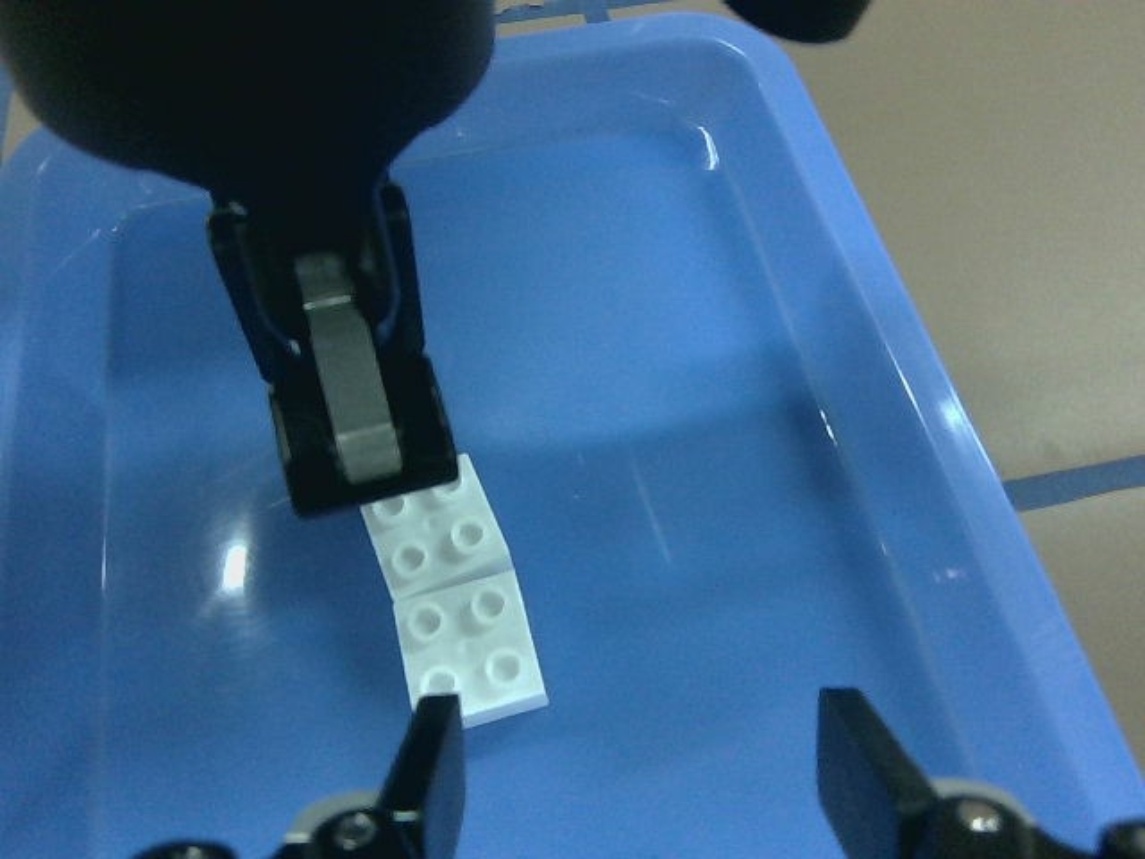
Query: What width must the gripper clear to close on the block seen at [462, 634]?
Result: about 1.2 inches
